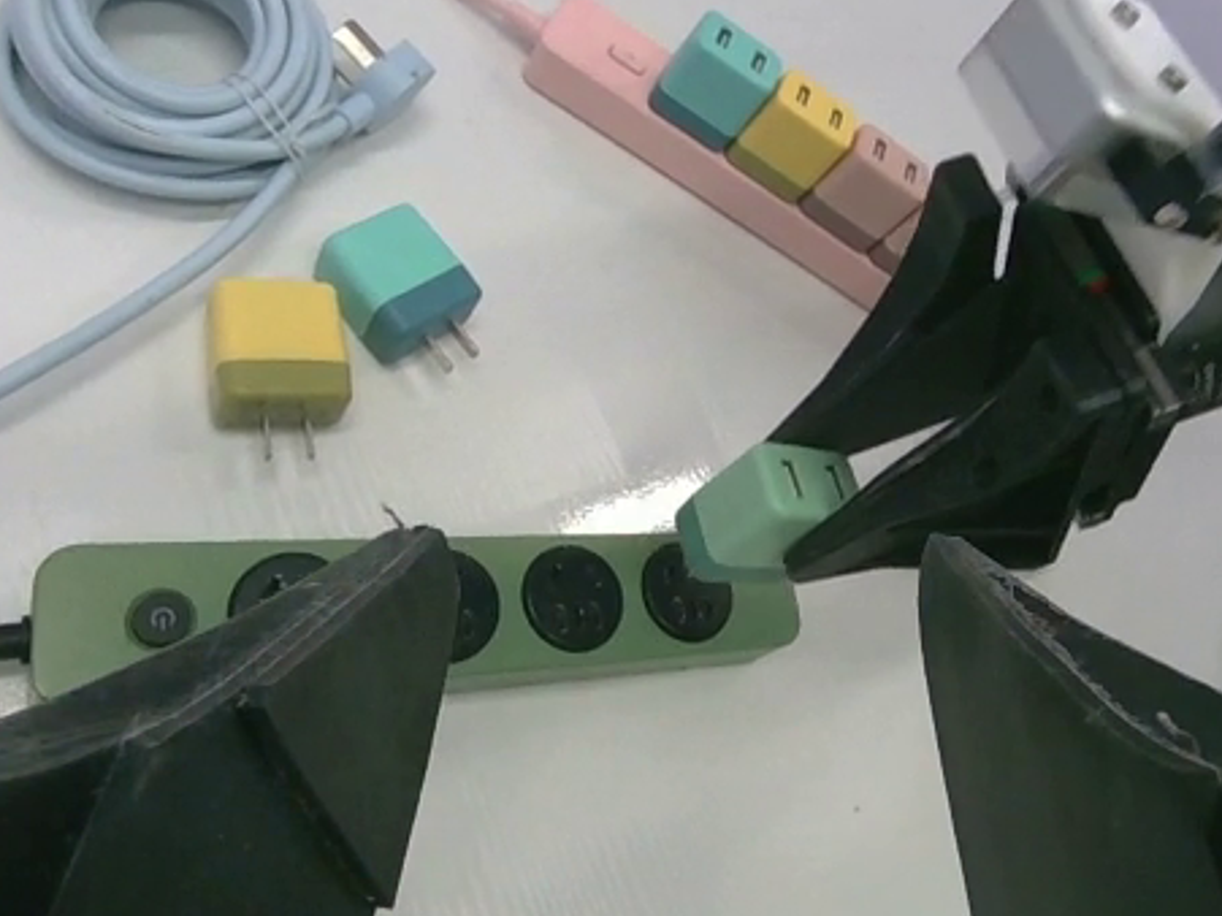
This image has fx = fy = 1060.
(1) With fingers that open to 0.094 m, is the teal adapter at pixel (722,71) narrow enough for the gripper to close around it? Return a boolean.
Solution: true
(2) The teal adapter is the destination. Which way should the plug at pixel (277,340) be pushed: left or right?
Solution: right
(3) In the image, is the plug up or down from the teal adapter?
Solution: down
